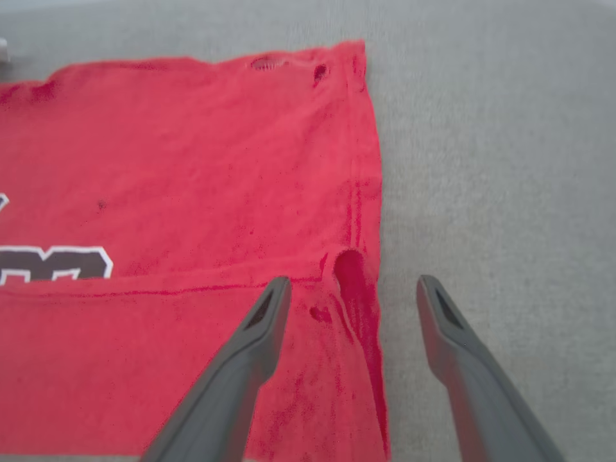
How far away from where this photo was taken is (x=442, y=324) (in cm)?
8.0

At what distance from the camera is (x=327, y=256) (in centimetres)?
15.9

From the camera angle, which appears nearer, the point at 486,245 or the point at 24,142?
the point at 486,245

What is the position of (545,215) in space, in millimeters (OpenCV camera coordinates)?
(133, -9, 163)

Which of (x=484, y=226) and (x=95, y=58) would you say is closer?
(x=484, y=226)

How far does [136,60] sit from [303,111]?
0.437ft

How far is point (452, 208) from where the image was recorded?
171 mm

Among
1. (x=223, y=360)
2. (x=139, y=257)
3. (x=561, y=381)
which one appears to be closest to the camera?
(x=223, y=360)

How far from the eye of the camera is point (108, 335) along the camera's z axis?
0.551 feet

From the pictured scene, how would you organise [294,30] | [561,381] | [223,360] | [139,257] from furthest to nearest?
1. [294,30]
2. [139,257]
3. [561,381]
4. [223,360]

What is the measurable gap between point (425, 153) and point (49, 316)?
8.99 inches

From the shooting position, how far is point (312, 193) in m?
0.183

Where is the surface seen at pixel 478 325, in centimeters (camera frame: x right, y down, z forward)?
(8.3, 4.6, 14.7)

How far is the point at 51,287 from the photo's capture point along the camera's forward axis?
184 mm

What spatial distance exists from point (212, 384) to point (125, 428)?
113 millimetres

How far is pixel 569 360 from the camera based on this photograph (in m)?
0.134

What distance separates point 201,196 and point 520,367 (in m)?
0.189

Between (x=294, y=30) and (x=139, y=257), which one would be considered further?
(x=294, y=30)

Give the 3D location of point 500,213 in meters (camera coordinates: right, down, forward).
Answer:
(0.108, -0.010, 0.166)

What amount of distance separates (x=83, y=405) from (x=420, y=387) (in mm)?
158

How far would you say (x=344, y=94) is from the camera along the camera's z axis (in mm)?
209

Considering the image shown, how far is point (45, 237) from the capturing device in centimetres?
19.5

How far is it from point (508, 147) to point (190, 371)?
21.6cm
